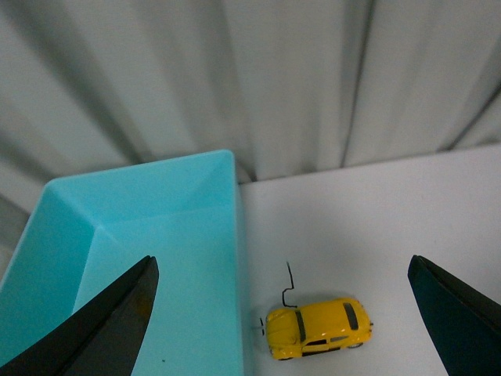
Operator: Distance between end-effector fingertips and the turquoise plastic bin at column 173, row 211? Round it.
Robot: Right now, the turquoise plastic bin is 37 cm from the gripper tips.
